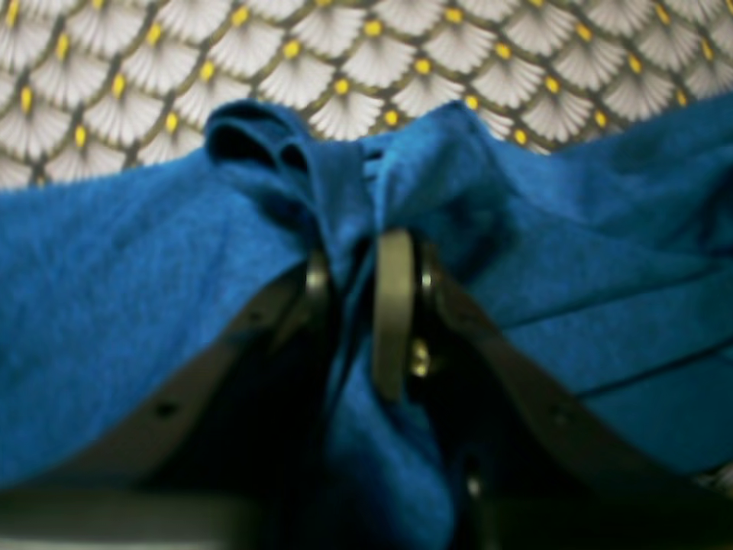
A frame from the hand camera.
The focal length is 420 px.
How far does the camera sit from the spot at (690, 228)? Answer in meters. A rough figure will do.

approx. 0.16 meters

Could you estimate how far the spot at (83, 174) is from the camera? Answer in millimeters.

approx. 170 millimeters

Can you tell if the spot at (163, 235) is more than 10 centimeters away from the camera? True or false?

true

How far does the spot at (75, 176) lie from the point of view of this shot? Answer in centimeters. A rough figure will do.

approx. 17 centimeters

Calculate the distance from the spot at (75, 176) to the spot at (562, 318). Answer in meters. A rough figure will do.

approx. 0.20 meters

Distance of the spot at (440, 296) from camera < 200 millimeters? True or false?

true

